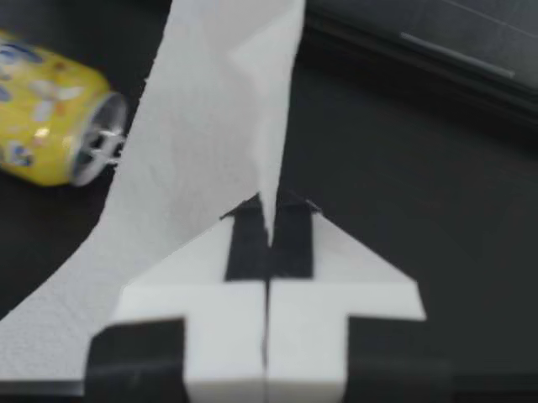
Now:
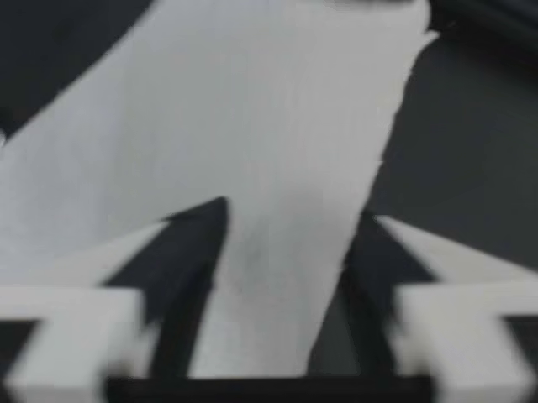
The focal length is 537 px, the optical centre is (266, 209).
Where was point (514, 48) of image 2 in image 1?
[460, 104]
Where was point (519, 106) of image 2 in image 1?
[466, 140]
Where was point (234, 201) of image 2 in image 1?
[265, 191]
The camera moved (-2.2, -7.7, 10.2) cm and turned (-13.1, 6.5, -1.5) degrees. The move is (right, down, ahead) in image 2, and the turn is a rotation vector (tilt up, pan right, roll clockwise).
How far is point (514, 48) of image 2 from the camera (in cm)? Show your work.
In image 1: (460, 104)
Lens distortion: small
Corrected for the turn = (460, 104) rotated by (13.1, -6.5, 1.5) degrees = (409, -21)
Parallax in x = 409 - 514 = -105 px
Pixels from centre = 409 - 266 = 143 px
Depth = (focal length * move right - pixels from centre * move ahead) / parallax = (537 * (-2.2) - 143 * 10.2) / (-105) = (-1181.4 - 1458.6) / (-105) = -2640 / (-105) = 25.1 cm
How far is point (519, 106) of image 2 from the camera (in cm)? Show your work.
In image 1: (466, 140)
Lens distortion: small
Corrected for the turn = (466, 140) rotated by (13.1, -6.5, 1.5) degrees = (411, 19)
Parallax in x = 411 - 519 = -108 px
Pixels from centre = 411 - 266 = 145 px
Depth = (focal length * move right - pixels from centre * move ahead) / parallax = (537 * (-2.2) - 145 * 10.2) / (-108) = (-1181.4 - 1479) / (-108) = -2660.4 / (-108) = 24.6 cm
